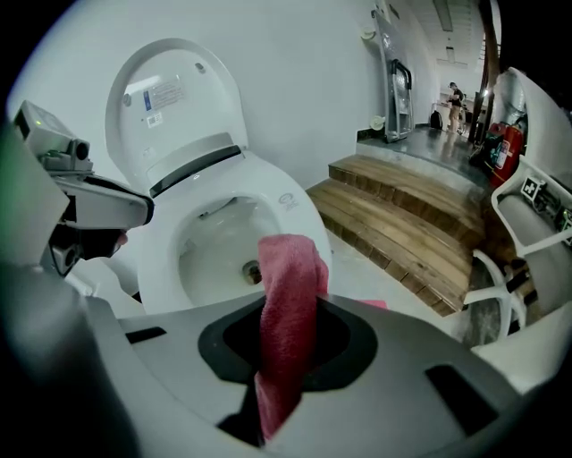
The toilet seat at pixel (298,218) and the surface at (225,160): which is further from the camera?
Of the two, the toilet seat at pixel (298,218) and the surface at (225,160), the farther is the surface at (225,160).
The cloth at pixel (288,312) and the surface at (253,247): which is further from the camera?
Of the two, the cloth at pixel (288,312) and the surface at (253,247), the farther is the surface at (253,247).
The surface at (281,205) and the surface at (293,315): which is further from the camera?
Of the two, the surface at (281,205) and the surface at (293,315), the farther is the surface at (281,205).
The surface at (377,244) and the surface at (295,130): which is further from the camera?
Of the two, the surface at (377,244) and the surface at (295,130), the farther is the surface at (295,130).
